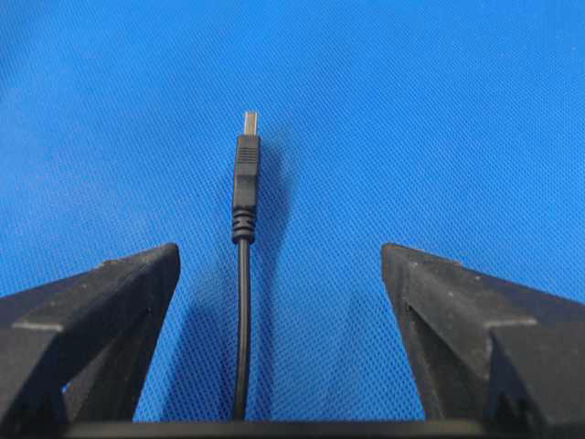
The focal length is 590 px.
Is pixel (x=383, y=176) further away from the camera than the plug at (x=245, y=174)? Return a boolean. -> true
